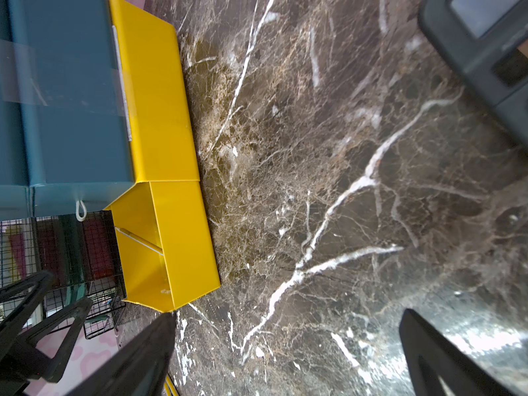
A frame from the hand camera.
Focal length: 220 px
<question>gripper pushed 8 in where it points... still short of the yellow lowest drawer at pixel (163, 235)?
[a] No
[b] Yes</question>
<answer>[a] No</answer>
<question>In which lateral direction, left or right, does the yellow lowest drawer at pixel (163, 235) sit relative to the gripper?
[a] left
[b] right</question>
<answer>[a] left</answer>
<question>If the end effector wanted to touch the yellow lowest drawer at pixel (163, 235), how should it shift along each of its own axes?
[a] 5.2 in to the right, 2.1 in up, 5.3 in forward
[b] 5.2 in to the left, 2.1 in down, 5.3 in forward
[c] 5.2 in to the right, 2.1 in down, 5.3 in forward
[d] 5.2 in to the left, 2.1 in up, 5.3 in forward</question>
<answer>[b] 5.2 in to the left, 2.1 in down, 5.3 in forward</answer>
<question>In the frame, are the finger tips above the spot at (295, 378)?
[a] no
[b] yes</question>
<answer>[b] yes</answer>
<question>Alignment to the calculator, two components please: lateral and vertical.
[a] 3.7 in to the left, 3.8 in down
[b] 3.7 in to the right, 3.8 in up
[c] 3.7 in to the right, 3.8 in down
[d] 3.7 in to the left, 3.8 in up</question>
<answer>[b] 3.7 in to the right, 3.8 in up</answer>
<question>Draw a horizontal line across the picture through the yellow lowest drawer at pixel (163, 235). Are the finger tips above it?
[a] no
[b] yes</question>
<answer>[a] no</answer>
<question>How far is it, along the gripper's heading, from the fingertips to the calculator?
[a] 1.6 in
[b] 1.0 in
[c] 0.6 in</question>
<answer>[a] 1.6 in</answer>
